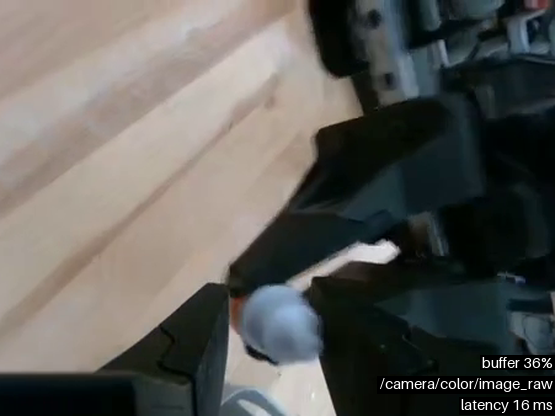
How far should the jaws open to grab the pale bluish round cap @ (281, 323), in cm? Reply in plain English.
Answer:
About 1.9 cm across.
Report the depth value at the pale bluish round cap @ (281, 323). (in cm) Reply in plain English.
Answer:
Close to 9.1 cm.
